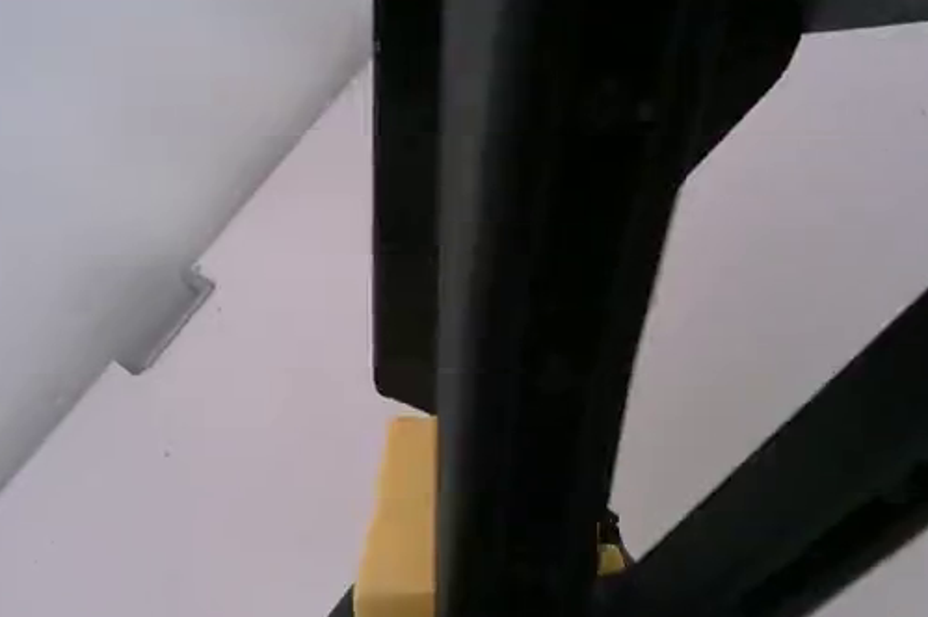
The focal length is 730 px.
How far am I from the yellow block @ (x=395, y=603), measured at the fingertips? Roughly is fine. Roughly 4 cm
